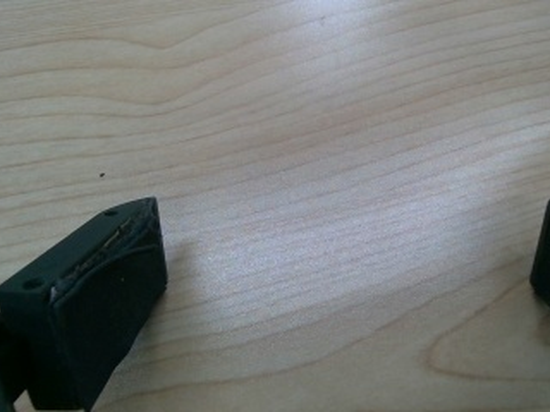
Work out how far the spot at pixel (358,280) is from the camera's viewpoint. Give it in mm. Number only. 95
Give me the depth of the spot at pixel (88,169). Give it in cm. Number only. 11.5
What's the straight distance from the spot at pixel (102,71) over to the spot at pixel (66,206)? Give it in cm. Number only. 5.0
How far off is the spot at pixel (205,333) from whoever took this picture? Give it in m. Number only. 0.094
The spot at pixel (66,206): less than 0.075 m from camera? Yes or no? No.
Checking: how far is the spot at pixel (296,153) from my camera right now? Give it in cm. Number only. 11.2
